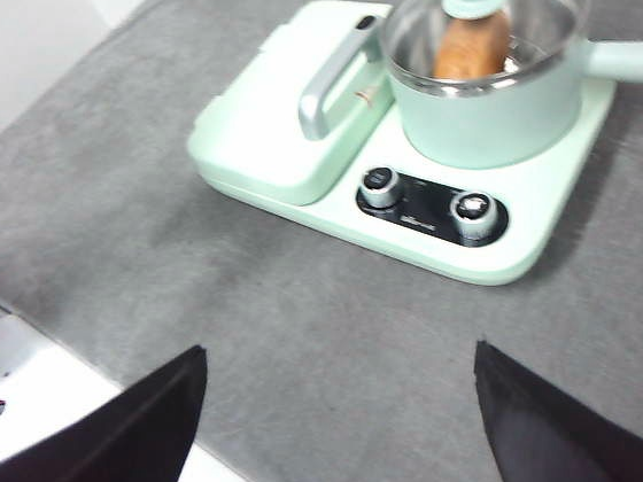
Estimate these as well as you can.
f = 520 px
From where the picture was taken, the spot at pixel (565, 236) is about 0.431 m away.
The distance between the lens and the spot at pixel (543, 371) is 0.376 m.
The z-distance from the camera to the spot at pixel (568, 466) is 0.080 m.
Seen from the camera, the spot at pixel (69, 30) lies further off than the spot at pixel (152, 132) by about 0.789 m.
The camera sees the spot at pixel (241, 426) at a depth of 0.427 m.
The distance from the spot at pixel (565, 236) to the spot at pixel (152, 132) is 0.536 m.
